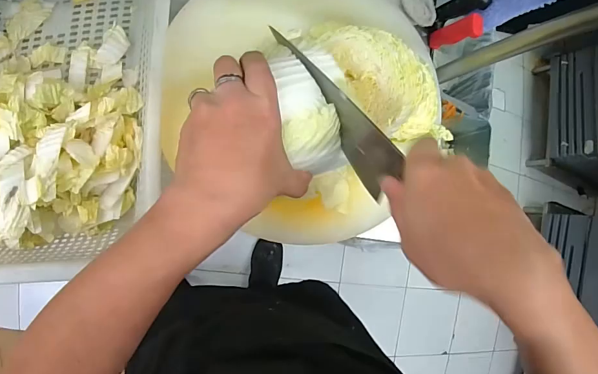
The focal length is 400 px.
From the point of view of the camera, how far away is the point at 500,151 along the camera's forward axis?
1605mm

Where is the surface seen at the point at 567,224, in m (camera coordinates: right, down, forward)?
(1.061, 0.109, 1.312)

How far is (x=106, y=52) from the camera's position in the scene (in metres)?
0.469

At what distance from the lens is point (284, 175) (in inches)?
12.80

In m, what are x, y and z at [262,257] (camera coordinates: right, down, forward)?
(-0.119, 0.228, 1.285)

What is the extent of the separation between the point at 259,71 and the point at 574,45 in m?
1.765

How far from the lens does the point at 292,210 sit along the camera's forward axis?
1.487ft

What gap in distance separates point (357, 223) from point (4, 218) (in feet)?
1.371

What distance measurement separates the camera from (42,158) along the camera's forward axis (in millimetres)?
375

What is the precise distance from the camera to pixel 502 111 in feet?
5.362

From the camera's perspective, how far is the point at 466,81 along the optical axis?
3.208ft

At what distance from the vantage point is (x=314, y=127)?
333 mm

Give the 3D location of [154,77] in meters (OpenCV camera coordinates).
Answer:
(-0.152, -0.120, 0.393)

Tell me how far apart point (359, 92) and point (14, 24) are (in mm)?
488

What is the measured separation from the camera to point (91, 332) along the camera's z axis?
22.2 cm
